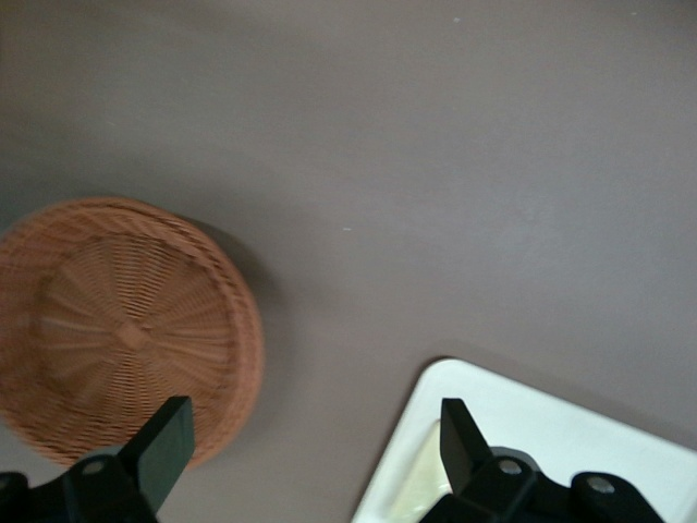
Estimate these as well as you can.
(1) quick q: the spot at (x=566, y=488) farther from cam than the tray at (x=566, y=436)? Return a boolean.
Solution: False
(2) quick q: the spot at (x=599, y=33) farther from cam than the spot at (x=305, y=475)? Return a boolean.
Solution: False
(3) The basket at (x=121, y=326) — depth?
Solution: 452 mm.
